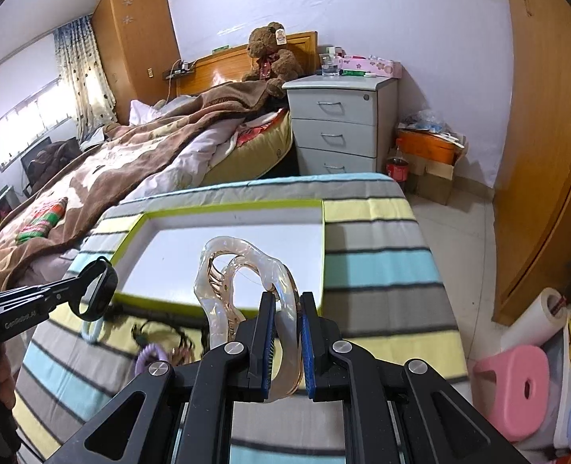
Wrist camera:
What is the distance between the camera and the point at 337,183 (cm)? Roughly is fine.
38 centimetres

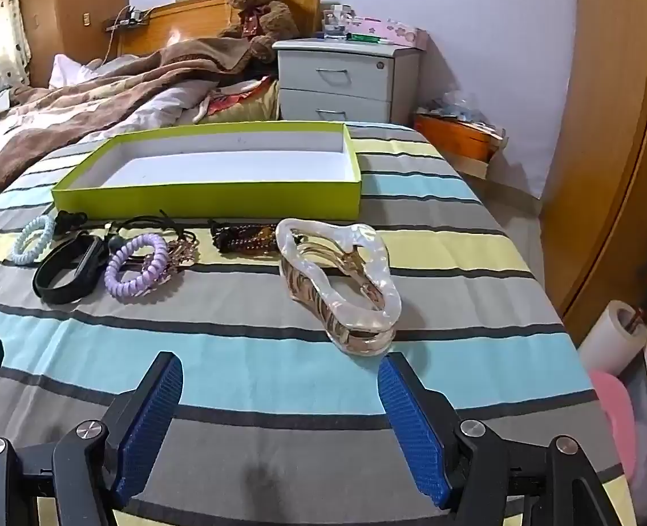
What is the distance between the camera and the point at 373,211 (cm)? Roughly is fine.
29 centimetres

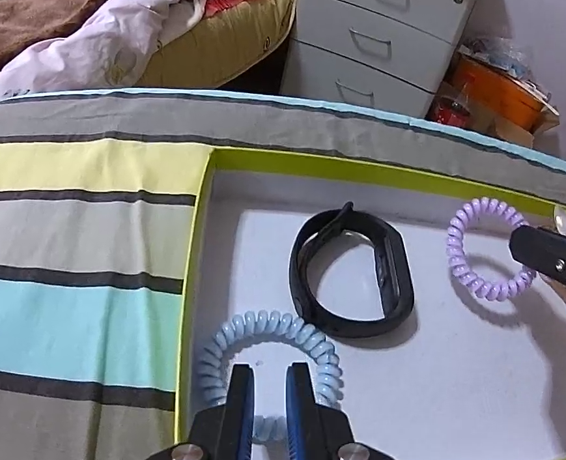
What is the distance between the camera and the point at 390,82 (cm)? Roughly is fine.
92 centimetres

